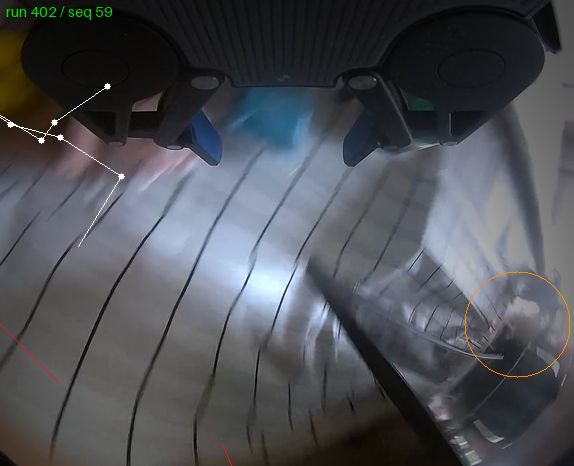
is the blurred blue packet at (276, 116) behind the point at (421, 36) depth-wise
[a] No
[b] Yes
b
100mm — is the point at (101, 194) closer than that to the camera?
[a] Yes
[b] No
b
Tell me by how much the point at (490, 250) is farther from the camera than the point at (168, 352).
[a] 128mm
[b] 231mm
b
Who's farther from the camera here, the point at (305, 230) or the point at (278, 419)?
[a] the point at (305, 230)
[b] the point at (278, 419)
a
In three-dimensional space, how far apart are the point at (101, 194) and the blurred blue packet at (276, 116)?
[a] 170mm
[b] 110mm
a
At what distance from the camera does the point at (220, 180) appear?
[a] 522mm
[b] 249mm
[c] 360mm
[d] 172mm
b
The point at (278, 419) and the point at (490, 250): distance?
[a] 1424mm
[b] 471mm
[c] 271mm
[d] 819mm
b
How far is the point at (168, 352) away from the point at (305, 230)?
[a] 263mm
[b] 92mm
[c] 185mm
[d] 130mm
c
